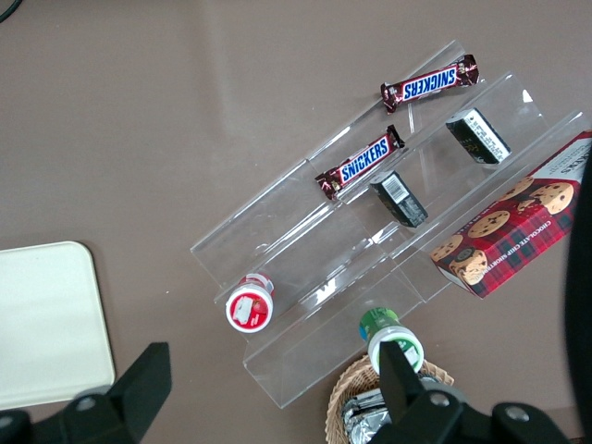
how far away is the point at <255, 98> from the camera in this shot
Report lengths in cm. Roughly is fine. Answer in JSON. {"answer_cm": 56}
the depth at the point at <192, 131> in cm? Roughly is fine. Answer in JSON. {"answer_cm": 56}
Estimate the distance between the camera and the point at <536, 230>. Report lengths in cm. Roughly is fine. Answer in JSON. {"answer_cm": 35}
